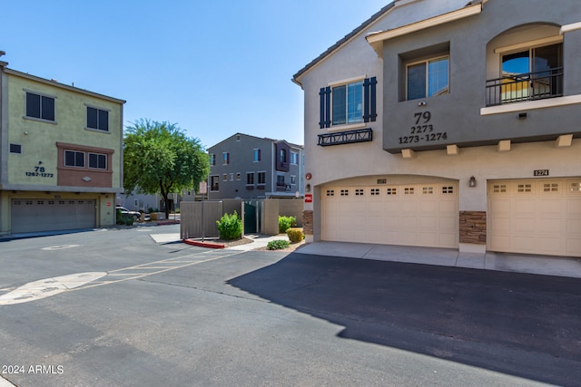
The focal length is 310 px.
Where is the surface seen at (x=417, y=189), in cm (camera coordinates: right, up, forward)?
(487, 14, 1193)

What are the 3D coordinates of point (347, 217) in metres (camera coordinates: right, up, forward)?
(2.47, -1.03, 13.47)

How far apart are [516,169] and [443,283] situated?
5.12m

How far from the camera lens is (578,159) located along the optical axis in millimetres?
9062

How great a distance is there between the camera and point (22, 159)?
802 inches

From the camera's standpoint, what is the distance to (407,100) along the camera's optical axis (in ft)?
37.0

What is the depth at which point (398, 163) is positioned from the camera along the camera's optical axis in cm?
1163

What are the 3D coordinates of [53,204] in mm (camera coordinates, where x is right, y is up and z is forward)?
(-17387, -798, 22703)

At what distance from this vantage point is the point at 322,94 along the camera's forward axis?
13.5m

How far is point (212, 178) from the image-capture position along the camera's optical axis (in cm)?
4566

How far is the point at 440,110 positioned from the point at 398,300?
263 inches

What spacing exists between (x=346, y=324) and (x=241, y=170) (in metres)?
38.3

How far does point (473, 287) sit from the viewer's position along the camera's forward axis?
23.0ft

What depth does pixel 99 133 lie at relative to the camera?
24.7 m

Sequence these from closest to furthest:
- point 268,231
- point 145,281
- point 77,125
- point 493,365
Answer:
1. point 493,365
2. point 145,281
3. point 268,231
4. point 77,125

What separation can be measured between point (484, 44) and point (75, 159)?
26.0 metres

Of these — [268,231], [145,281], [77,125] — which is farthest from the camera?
[77,125]

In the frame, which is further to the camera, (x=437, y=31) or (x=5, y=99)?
(x=5, y=99)

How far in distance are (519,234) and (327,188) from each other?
7195mm

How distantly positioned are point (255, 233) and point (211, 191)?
28.9 meters

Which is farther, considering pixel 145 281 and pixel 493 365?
pixel 145 281

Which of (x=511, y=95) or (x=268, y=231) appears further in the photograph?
(x=268, y=231)

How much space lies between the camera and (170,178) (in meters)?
30.8
